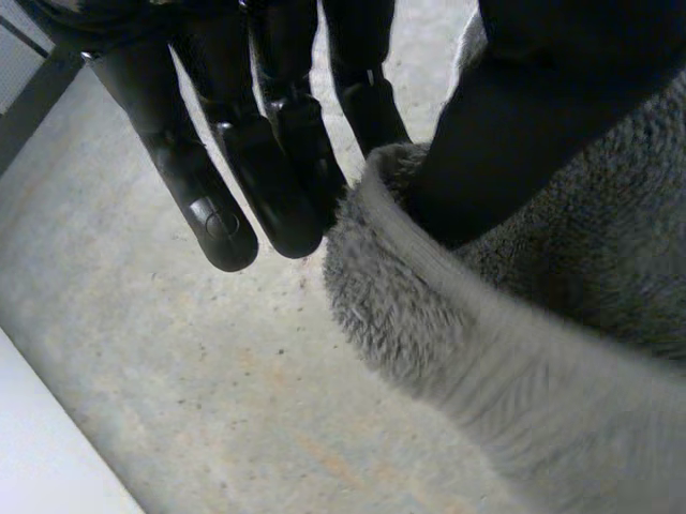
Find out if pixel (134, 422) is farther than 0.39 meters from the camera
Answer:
yep
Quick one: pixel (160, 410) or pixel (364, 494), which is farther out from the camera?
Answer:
pixel (160, 410)
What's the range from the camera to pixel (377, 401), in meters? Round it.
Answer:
0.54 meters
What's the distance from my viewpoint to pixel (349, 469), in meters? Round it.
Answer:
0.52 meters
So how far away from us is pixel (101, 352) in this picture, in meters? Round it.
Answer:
0.76 meters
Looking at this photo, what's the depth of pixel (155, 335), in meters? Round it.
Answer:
0.72 meters
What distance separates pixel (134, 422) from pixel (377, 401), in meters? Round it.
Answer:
0.42 meters
